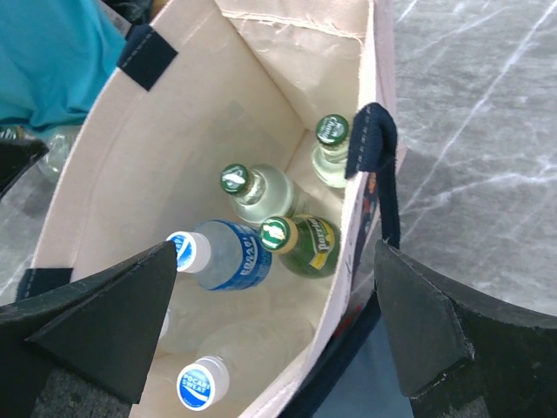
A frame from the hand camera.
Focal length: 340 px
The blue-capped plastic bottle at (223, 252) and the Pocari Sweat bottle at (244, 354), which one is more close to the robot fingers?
the blue-capped plastic bottle
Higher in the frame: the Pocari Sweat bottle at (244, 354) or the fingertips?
the fingertips
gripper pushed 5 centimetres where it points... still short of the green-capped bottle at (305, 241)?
yes
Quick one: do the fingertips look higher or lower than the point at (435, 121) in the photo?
lower
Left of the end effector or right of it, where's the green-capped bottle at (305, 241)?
right
